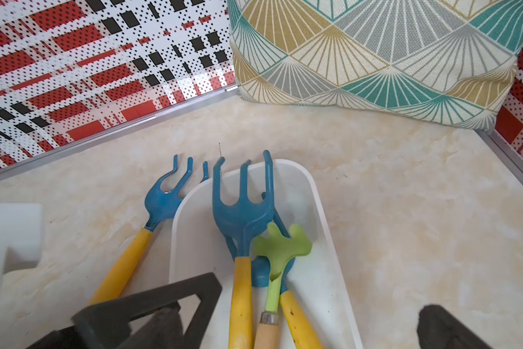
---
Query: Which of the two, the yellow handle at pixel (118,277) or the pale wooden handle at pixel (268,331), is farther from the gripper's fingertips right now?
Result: The yellow handle
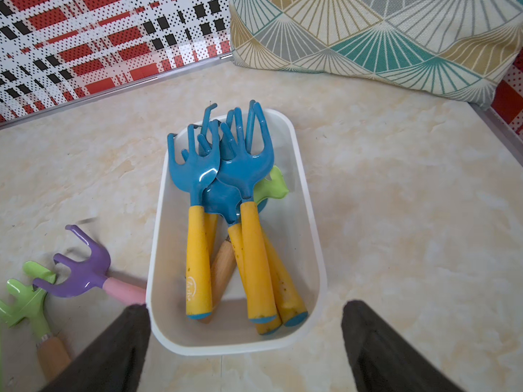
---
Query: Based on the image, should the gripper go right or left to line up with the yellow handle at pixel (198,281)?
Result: Left
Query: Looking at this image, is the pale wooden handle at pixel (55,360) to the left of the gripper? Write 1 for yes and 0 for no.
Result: 1
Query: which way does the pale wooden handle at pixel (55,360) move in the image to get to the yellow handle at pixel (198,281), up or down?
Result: Up
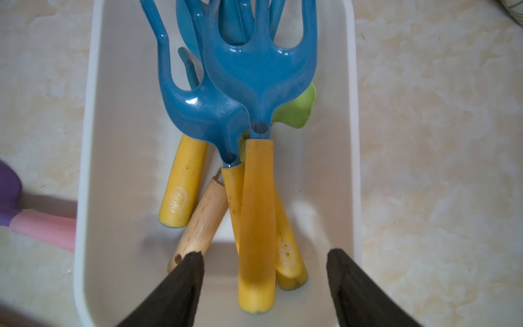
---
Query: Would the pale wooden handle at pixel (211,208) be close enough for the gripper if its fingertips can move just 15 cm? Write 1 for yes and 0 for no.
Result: 1
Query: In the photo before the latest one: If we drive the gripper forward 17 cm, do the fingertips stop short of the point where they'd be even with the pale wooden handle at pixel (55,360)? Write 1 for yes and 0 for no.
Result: 0
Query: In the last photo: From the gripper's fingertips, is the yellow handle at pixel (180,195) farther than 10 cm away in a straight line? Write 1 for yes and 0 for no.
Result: 0
